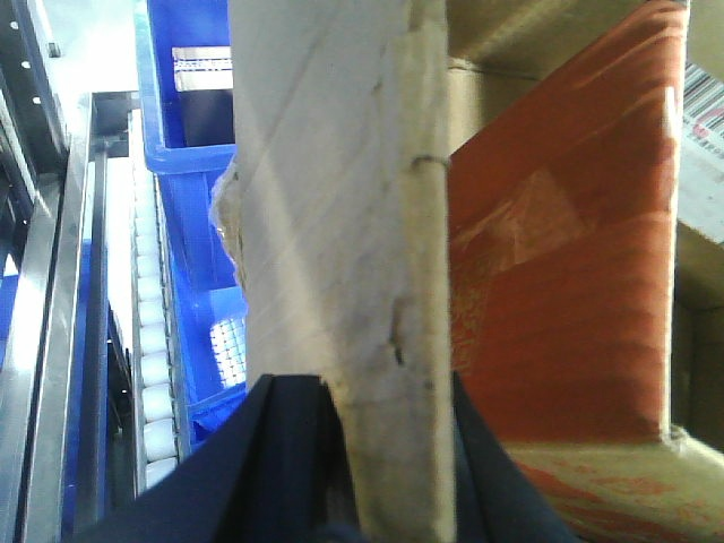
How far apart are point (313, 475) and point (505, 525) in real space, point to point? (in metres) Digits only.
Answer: 0.026
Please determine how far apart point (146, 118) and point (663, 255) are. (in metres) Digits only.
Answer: 0.462
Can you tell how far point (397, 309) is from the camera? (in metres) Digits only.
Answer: 0.080
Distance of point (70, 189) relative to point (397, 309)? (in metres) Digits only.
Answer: 0.612
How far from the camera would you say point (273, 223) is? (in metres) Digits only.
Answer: 0.172
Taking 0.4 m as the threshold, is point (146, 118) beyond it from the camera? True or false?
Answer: true
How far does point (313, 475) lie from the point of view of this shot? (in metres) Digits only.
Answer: 0.078
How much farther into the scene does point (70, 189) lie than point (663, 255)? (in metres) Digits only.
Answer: 0.448
